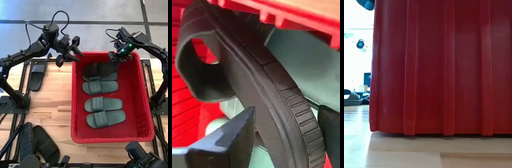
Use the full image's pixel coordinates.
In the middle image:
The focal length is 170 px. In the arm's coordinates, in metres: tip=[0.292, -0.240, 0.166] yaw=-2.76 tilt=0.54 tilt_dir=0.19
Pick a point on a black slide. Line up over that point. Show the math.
Black slide: at (274, 102)
Where the gripper would land: (289, 112)
Offset right in the picture: about -0.001 m
Offset up in the picture: about 0.012 m
Picture right, in the arm's axes = (cos(yaw), sin(yaw)) = (cos(-2.76), sin(-2.76)) = (-0.928, -0.372)
Picture up, in the arm's axes = (-sin(yaw), cos(yaw)) = (0.372, -0.928)
Move = offset right * picture right + offset up * picture up = -0.001 * (-0.928, -0.372) + 0.012 * (0.372, -0.928) = (0.005, -0.011) m
Goal = tip + move = (0.292, -0.240) + (0.005, -0.011) = (0.297, -0.251) m
Distance to move = sqrt(0.005^2 + (-0.011)^2) = 0.012 m
Already lined up (within 0.02 m)? 0.012 < 0.02, so yes
